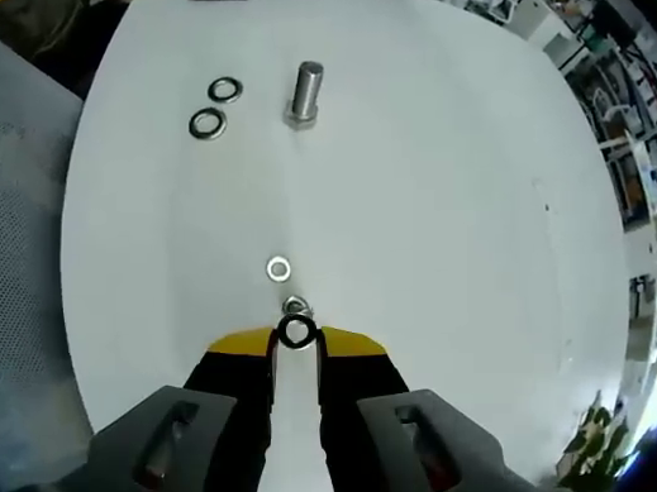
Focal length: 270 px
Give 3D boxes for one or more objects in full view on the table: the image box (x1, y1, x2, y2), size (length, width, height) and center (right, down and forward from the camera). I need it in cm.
1. silver metal bolt: [285, 61, 324, 130], [2.6, 2.1, 6.7], [-1.7, -11.8, 19.4] cm

